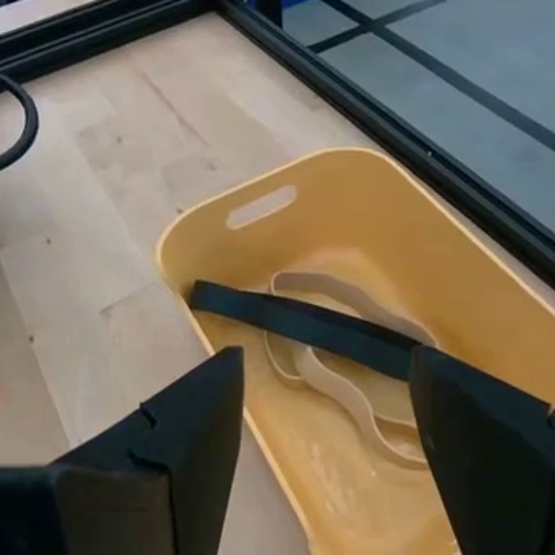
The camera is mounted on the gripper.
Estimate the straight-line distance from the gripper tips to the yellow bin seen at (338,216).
22 centimetres in a straight line.
